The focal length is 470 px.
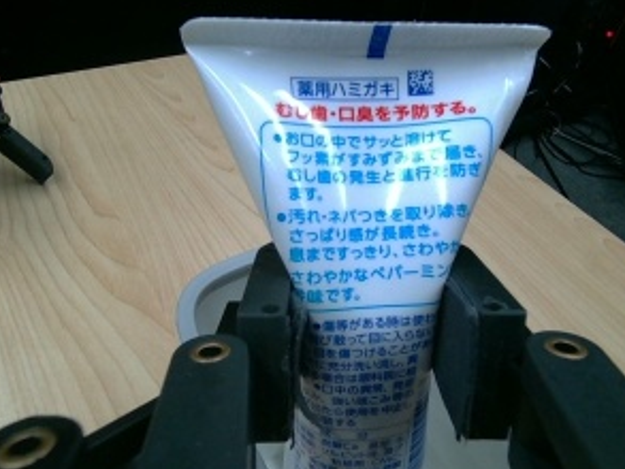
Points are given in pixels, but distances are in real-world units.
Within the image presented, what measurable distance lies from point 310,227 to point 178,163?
1.082 ft

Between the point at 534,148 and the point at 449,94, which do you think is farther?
the point at 534,148

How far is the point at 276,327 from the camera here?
0.072 m

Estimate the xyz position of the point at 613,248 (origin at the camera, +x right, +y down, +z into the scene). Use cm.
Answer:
(24.2, 1.1, 36.5)

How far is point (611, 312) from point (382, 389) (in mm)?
305

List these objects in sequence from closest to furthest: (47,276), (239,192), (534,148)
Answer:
(47,276), (239,192), (534,148)

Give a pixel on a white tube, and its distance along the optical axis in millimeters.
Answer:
(374, 199), 78 millimeters

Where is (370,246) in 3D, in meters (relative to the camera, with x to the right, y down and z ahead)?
(0.010, 0.002, 0.080)

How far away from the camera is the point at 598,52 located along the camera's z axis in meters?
1.658

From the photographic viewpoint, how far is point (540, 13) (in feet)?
4.741

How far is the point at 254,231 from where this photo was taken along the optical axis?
0.340 m

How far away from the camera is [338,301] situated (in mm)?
82

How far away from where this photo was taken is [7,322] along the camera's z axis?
26.9 centimetres

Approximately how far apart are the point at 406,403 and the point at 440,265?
29 mm

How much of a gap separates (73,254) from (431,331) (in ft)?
0.939

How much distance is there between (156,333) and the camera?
0.274m

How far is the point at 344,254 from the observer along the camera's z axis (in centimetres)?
8.0

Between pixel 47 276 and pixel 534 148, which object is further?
pixel 534 148
